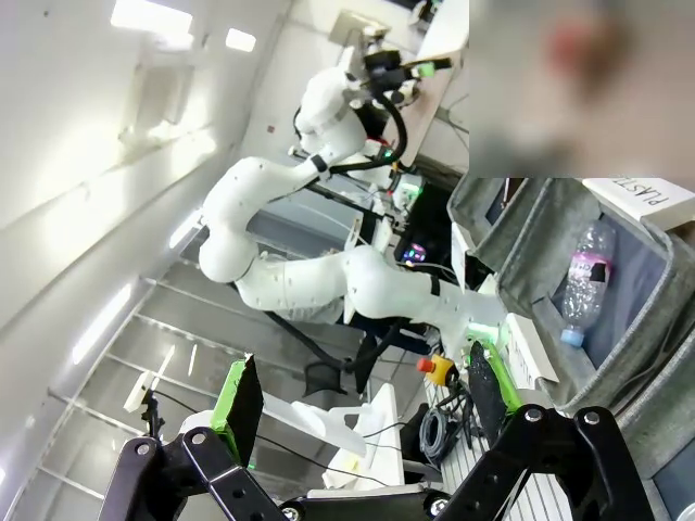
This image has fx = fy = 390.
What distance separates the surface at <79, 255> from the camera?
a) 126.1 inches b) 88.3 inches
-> b
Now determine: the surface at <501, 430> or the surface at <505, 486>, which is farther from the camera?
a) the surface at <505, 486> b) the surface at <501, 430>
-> b
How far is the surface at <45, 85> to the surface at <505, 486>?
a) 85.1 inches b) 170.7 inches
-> a
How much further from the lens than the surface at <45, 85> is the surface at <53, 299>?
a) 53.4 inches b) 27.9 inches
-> b
